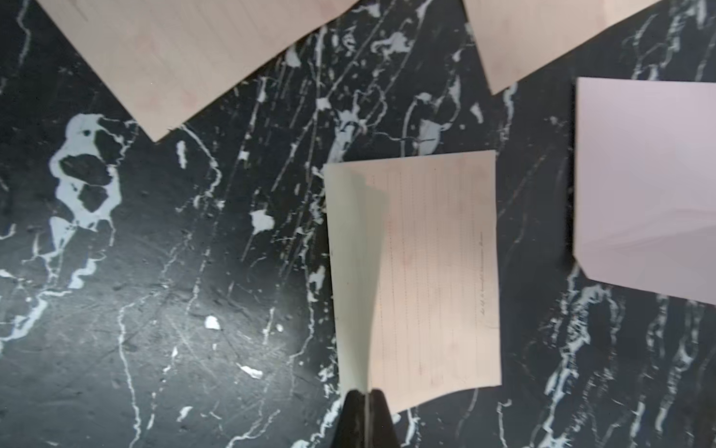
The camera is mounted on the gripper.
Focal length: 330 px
The depth of the letter paper at <440, 278> is 19 cm.
Comparing the spot at pixel <648, 256> with the black marble table at <119, 328>, the nearer to the camera is the black marble table at <119, 328>.
The direct distance between the spot at pixel <569, 0> and the spot at pixel <365, 433> works out to 25 cm.
In this image, the depth of the spot at pixel <699, 280> is roughly 28 cm.
From where the picture was taken, the spot at pixel <354, 75> is about 17 cm away.
Measured from the camera, the farther of the spot at pixel <447, 193> and the spot at pixel <365, 433> is the spot at pixel <447, 193>.
The z-distance from the camera to the spot at pixel <569, 0> is 20 cm.
The distance between the lens and the spot at pixel <587, 74> is 21 cm.
